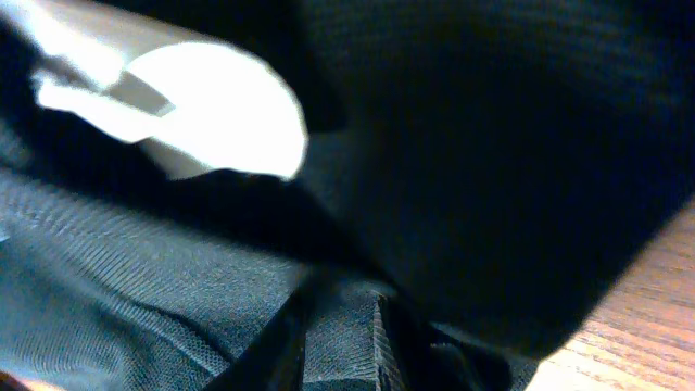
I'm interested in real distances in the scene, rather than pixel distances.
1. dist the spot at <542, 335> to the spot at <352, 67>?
7.9 centimeters.
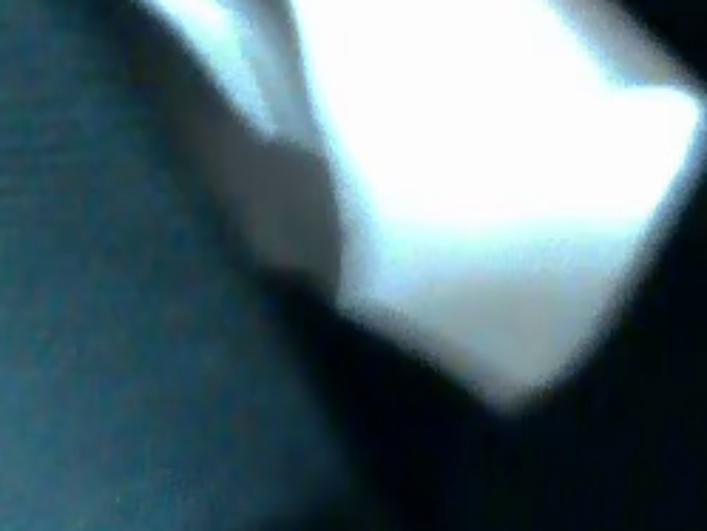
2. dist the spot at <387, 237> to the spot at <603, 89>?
2.0 centimeters.
